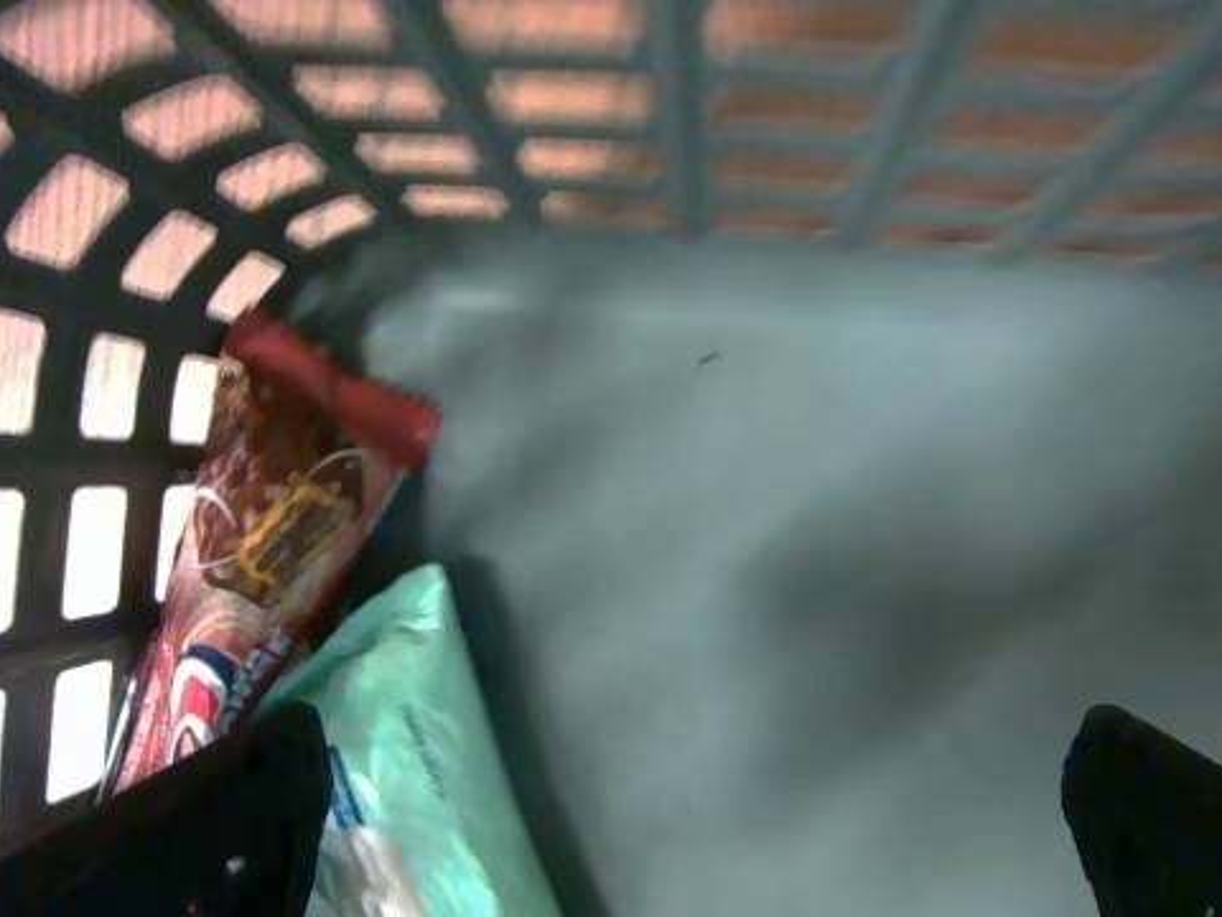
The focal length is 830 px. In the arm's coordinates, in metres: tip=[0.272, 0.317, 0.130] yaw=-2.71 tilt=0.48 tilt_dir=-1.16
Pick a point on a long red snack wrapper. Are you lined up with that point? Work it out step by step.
Long red snack wrapper: pixel (316, 441)
Where the gripper would land: (684, 607)
Error right in the picture ≈ -0.091 m
Error up in the picture ≈ 0.041 m
Picture right, in the arm's axes = (cos(yaw), sin(yaw)) = (cos(-2.71), sin(-2.71)) = (-0.908, -0.418)
Picture up, in the arm's axes = (-sin(yaw), cos(yaw)) = (0.418, -0.908)
Move = error right · picture right + error up · picture up = -0.091 · (-0.908, -0.418) + 0.041 · (0.418, -0.908) = (0.100, 0.001) m
New position = tip + move = (0.272, 0.317) + (0.100, 0.001) = (0.372, 0.318) m
Length of the move = √(0.100² + 0.001²) = 0.100 m
Lined up (within 0.02 m)? 0.100 ≥ 0.02, so no
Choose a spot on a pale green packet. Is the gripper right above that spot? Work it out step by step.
Pale green packet: pixel (423, 811)
Where the gripper would land: (684, 607)
Error right in the picture ≈ -0.059 m
Error up in the picture ≈ -0.044 m
Picture right, in the arm's axes = (cos(yaw), sin(yaw)) = (cos(-2.71), sin(-2.71)) = (-0.908, -0.418)
Picture up, in the arm's axes = (-sin(yaw), cos(yaw)) = (0.418, -0.908)
Move = error right · picture right + error up · picture up = -0.059 · (-0.908, -0.418) + (-0.044) · (0.418, -0.908) = (0.035, 0.065) m
New position = tip + move = (0.272, 0.317) + (0.035, 0.065) = (0.307, 0.382) m
Length of the move = √(0.035² + 0.065²) = 0.074 m
Lined up (within 0.02 m)? 0.074 ≥ 0.02, so no
